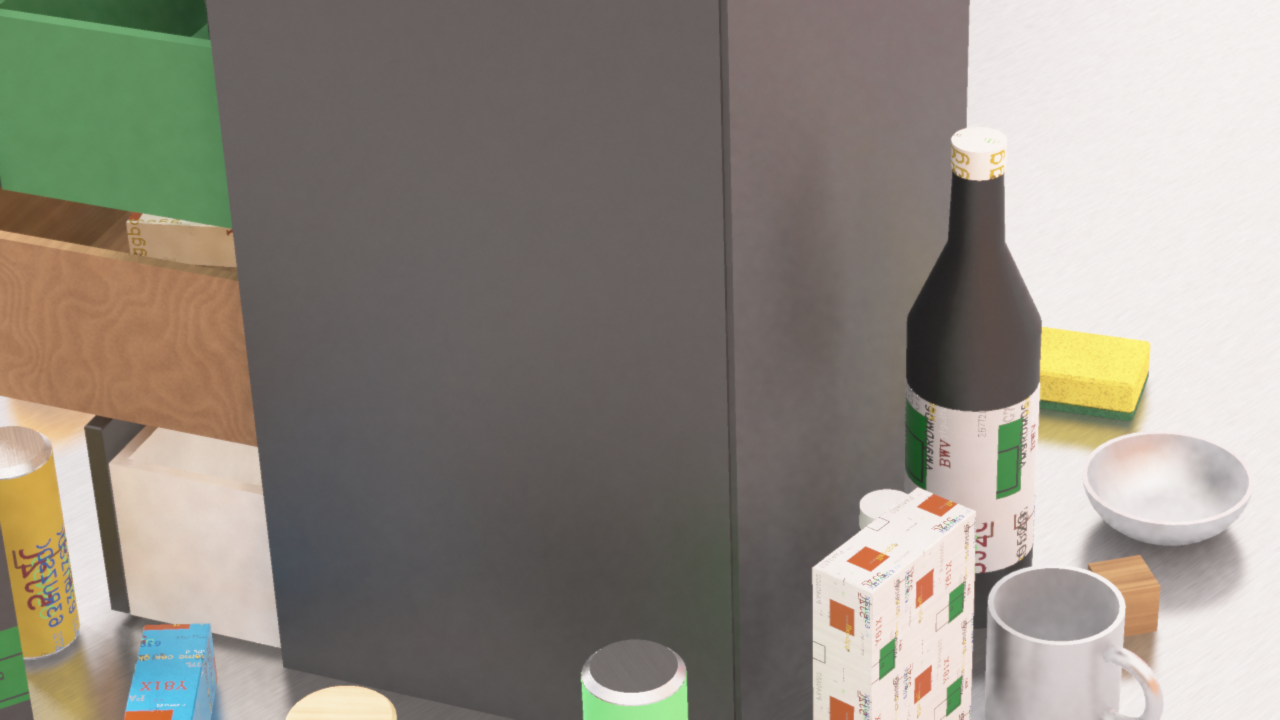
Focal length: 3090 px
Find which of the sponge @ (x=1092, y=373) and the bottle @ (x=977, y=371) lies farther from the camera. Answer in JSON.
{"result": "sponge"}
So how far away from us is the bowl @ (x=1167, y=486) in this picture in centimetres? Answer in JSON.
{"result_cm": 191}
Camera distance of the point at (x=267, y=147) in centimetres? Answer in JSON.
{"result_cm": 161}
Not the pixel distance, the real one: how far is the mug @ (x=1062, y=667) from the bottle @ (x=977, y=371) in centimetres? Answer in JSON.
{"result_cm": 17}
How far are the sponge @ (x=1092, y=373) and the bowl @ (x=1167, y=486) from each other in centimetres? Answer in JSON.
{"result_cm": 11}
